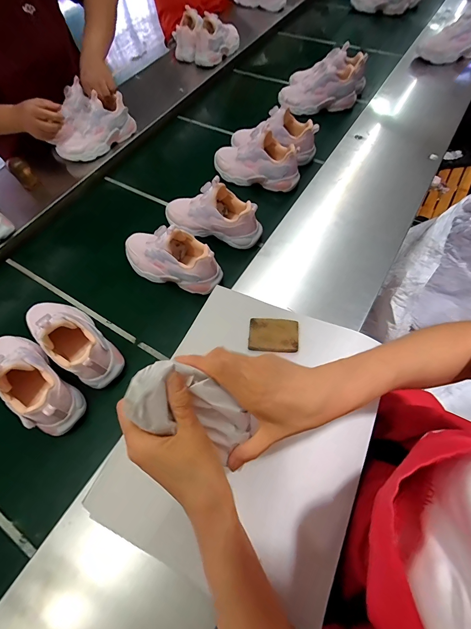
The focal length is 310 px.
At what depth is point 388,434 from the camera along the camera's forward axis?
18.22 inches

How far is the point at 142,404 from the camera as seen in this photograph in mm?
245

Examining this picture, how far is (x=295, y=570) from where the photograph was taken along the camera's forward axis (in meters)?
0.339

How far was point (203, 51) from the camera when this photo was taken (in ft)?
3.218

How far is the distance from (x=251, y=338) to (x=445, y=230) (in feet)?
2.030

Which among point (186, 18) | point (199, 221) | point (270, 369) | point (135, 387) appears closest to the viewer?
point (135, 387)

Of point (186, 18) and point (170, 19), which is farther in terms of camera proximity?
point (170, 19)

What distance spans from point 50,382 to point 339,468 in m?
0.427

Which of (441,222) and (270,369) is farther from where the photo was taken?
(441,222)

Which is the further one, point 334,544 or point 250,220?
point 250,220

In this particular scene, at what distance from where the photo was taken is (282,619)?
0.278 m

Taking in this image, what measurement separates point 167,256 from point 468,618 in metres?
0.539

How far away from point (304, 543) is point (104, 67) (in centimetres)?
103.4

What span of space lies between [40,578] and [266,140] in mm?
1332

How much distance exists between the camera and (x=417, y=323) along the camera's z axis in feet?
2.907

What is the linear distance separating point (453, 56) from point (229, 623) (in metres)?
1.319

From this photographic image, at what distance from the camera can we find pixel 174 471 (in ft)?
0.806

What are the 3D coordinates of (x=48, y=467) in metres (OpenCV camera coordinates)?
(-0.298, 0.243, 0.488)

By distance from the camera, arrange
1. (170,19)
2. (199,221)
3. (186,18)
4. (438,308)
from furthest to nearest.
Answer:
(170,19)
(186,18)
(438,308)
(199,221)

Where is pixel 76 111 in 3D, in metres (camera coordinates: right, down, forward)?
(-0.410, -0.523, 0.790)

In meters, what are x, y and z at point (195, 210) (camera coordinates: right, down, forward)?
(-0.083, -0.216, 0.637)

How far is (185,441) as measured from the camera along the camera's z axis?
0.251 meters

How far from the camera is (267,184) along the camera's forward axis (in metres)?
0.730
